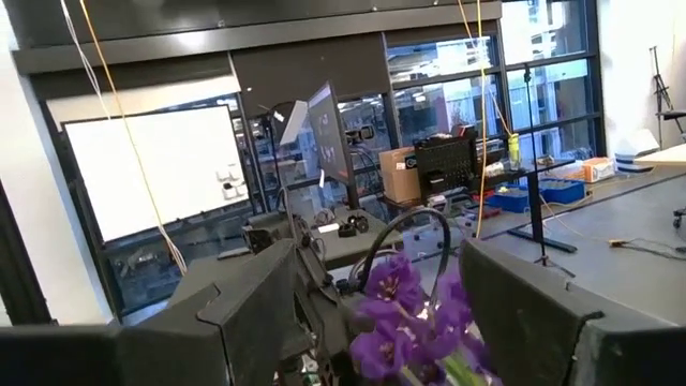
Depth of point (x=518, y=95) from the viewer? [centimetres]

Somewhere near 448 centimetres.

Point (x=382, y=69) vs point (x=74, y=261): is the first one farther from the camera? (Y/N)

Y

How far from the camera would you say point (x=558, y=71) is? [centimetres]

Roughly 463 centimetres from the viewpoint.

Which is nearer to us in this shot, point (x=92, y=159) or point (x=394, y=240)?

Going with point (x=394, y=240).

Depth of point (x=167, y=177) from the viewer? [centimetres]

The depth is 284 centimetres.

